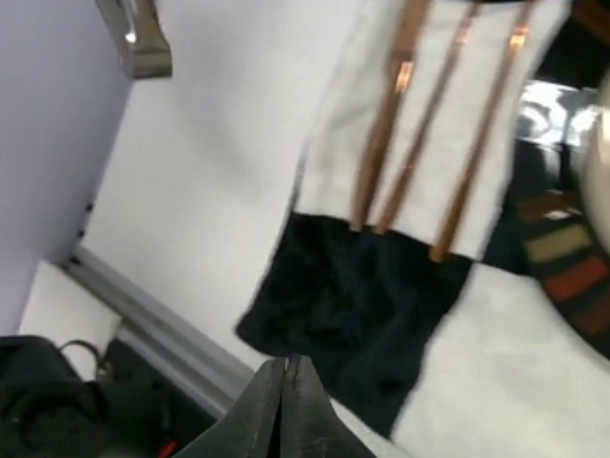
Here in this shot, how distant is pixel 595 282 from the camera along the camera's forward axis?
296 mm

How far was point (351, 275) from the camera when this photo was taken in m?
0.41

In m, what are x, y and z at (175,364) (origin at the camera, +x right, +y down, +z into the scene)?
(-0.102, 0.107, 0.524)

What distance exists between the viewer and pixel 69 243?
74.5cm

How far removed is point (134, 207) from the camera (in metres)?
0.62

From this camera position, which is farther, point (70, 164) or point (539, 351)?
point (70, 164)

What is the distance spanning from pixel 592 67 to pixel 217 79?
323 millimetres

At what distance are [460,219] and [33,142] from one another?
491 millimetres

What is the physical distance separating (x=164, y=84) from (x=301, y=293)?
290 mm

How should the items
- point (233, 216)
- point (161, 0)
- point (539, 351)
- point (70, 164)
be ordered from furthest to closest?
point (70, 164)
point (161, 0)
point (233, 216)
point (539, 351)

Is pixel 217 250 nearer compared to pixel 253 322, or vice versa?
pixel 253 322

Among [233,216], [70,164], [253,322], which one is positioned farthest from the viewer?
[70,164]

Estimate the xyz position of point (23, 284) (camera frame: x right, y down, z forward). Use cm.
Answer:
(-30.3, 6.0, 72.5)

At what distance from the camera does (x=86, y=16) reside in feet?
2.28

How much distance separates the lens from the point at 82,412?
1.431ft

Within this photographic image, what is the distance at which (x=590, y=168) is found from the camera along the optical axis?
31.6 centimetres

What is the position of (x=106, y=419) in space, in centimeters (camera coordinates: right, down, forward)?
(-13.8, 13.3, 46.1)

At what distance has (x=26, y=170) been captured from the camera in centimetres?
69.6

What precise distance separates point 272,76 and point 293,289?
0.17 metres

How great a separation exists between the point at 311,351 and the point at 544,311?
148 millimetres

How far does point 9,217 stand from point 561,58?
56.8 centimetres

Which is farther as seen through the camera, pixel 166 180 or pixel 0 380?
pixel 166 180

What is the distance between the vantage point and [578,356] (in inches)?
11.89
